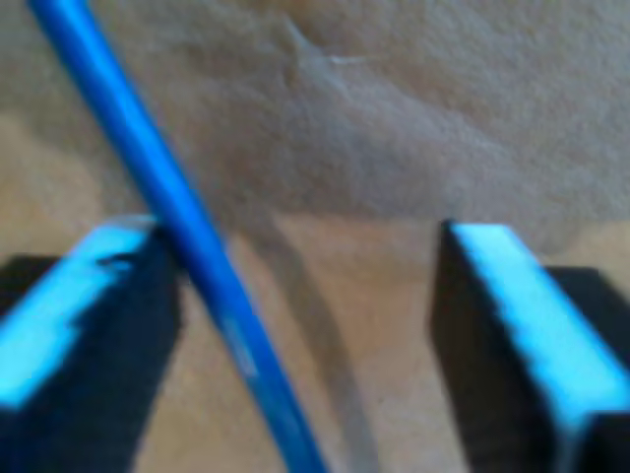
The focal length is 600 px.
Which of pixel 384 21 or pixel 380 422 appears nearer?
pixel 384 21

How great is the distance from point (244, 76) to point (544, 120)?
0.068 metres

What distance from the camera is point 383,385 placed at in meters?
0.161

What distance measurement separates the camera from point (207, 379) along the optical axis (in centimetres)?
15.9

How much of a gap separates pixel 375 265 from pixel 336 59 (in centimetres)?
5.0

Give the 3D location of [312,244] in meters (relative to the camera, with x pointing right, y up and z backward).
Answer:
(-0.002, -0.003, -0.147)

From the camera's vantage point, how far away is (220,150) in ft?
0.455

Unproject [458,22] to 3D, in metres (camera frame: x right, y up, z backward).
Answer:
(0.029, 0.045, -0.128)

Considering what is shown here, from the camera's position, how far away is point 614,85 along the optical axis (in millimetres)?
132

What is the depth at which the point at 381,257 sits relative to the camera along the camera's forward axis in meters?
0.148

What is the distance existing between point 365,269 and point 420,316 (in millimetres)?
20

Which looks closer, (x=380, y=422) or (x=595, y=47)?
(x=595, y=47)

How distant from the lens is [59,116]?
0.445ft

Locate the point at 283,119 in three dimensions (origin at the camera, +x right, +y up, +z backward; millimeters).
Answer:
(-9, 26, -136)

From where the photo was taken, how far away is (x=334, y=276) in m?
0.150

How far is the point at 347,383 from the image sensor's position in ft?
0.528

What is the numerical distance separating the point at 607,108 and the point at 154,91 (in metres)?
0.101

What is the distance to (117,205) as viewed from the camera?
14.2 cm

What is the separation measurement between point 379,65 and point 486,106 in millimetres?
26

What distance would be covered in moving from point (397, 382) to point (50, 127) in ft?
0.348
